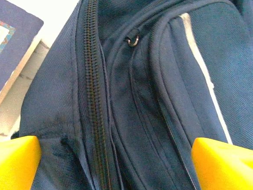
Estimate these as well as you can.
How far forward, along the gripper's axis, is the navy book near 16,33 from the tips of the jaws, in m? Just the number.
0.031

